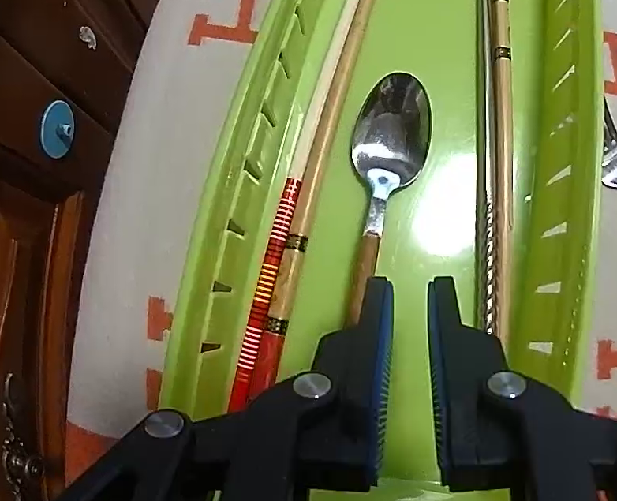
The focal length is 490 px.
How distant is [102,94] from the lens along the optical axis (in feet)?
1.059

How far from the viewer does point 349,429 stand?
0.081 metres

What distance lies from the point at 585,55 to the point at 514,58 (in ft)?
0.139

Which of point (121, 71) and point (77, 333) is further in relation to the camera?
point (121, 71)

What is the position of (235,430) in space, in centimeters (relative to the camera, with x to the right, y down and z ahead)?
(-1.4, 3.2, 8.2)

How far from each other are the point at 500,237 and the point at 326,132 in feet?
0.252

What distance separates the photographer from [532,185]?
171 millimetres

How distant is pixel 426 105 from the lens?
0.560 ft

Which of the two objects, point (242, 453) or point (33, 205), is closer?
point (242, 453)

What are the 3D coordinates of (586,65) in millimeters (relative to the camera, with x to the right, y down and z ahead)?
(97, -64, 141)

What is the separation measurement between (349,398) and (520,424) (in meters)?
0.030

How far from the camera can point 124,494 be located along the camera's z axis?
0.222 feet

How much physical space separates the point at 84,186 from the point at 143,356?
0.633 feet

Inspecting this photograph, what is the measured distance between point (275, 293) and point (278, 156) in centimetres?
5.1

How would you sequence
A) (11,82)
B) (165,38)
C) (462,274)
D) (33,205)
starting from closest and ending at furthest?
(462,274) < (165,38) < (11,82) < (33,205)

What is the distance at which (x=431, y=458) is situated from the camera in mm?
166

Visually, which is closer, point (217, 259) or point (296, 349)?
point (217, 259)

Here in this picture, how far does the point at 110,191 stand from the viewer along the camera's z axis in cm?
18.7

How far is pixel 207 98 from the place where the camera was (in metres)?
0.189

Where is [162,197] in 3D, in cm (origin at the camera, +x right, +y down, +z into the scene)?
(-5.8, -1.9, 18.6)

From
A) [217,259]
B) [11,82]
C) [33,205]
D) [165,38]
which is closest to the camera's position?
[217,259]

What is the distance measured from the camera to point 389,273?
175mm

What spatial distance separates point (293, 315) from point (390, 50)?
0.373 ft
